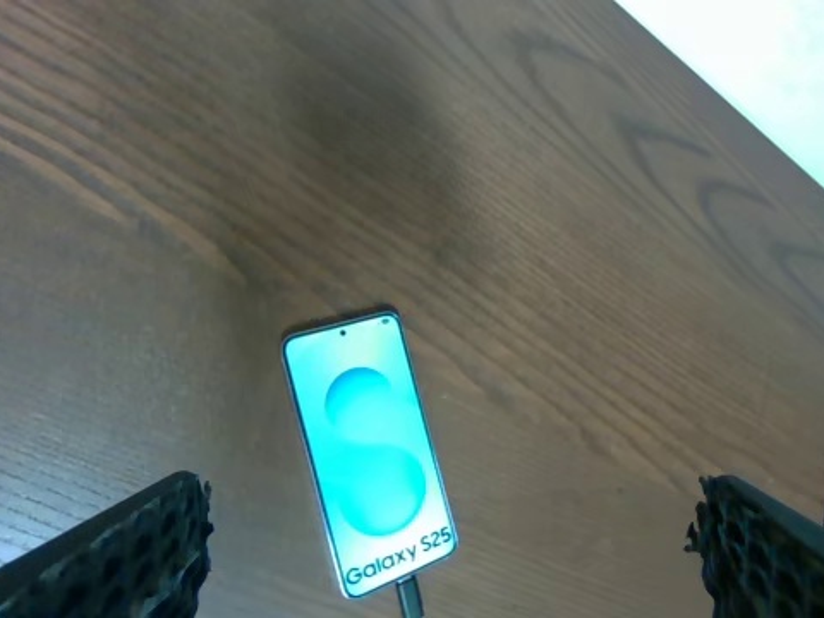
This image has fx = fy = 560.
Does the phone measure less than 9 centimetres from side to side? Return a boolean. true
